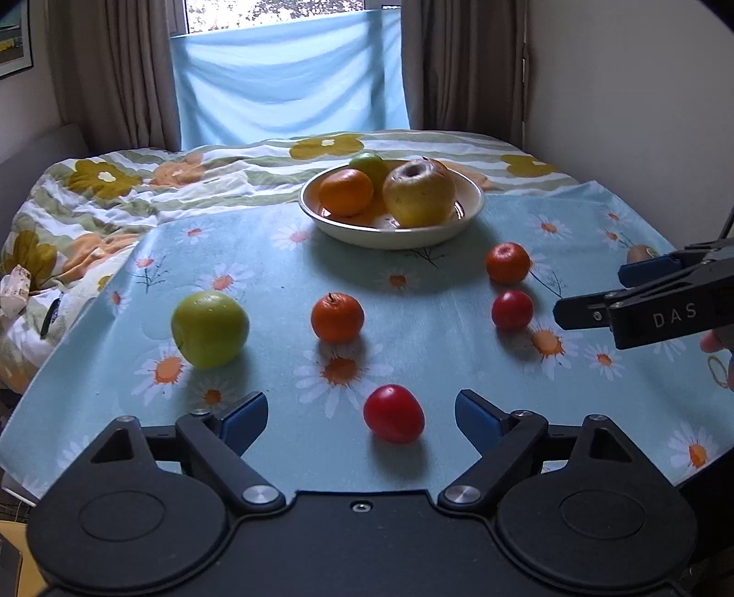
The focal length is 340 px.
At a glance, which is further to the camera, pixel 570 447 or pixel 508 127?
pixel 508 127

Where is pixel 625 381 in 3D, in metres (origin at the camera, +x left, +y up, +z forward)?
(-0.201, -0.048, 0.199)

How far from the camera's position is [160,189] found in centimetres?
101.0

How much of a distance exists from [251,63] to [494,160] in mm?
1195

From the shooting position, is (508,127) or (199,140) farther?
(199,140)

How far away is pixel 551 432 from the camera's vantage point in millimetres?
86

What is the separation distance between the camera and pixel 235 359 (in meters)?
0.24

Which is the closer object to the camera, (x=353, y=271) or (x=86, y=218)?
(x=353, y=271)

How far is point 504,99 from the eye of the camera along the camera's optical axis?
1258mm

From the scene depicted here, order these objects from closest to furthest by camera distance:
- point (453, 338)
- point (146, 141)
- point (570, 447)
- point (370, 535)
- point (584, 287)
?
point (370, 535), point (570, 447), point (453, 338), point (584, 287), point (146, 141)

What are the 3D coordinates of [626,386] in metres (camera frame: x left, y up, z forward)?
(-0.199, -0.051, 0.196)

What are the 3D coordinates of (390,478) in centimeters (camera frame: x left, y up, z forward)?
(-1.6, -8.7, 17.3)

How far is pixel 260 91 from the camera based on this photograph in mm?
1324

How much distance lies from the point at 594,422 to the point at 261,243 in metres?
0.34

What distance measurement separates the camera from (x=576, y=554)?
0.04m

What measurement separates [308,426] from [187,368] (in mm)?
109

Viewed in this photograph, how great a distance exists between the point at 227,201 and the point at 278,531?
979 mm

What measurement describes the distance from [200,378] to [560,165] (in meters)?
1.45

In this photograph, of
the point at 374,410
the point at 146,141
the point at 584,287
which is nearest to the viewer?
the point at 374,410

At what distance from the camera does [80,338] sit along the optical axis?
22.0 centimetres

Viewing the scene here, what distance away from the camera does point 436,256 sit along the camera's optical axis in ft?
1.04

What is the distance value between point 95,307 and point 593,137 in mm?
1379

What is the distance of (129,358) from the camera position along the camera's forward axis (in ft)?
0.79
